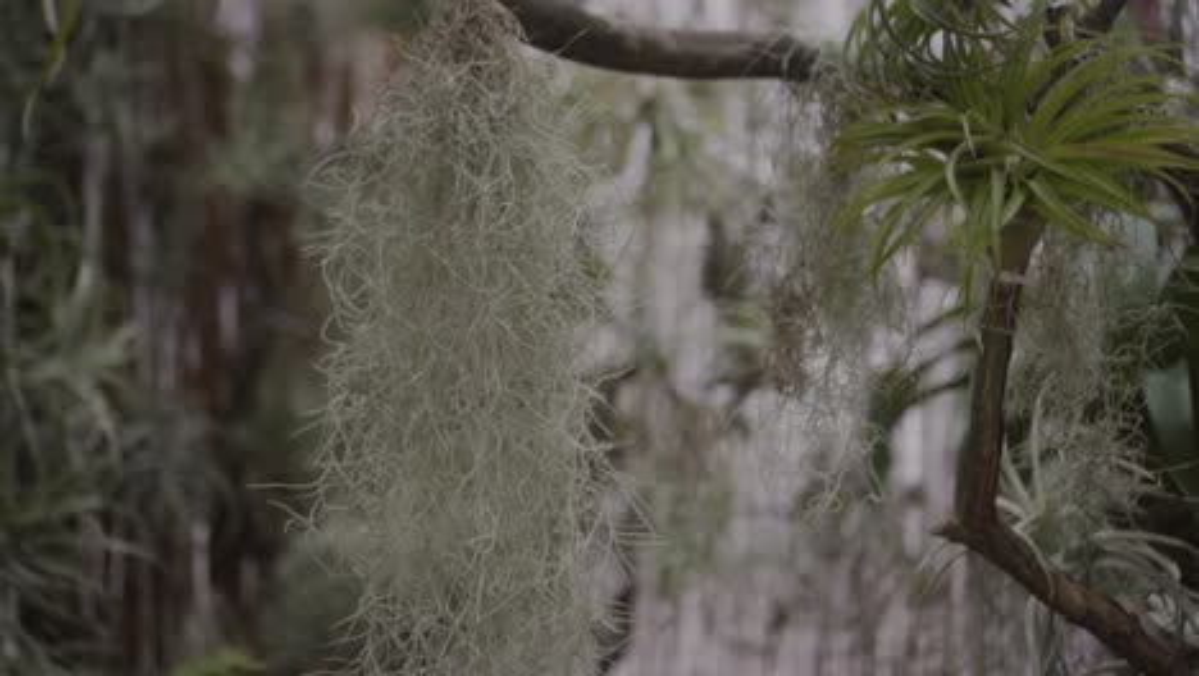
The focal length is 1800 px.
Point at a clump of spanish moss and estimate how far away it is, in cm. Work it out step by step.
Location: (828, 293)
Edges: (828, 67), (833, 498)
Span in the image = sqrt((833 - 828)^2 + (498 - 67)^2) = 431 px
Physical span ≈ 35.0 cm
Depth = focal length * physical span / span in the image = 1800 * 35.0 / 431 = 146.2 cm
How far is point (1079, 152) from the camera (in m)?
1.247
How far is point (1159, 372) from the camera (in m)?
1.420
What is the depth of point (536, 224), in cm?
127.9
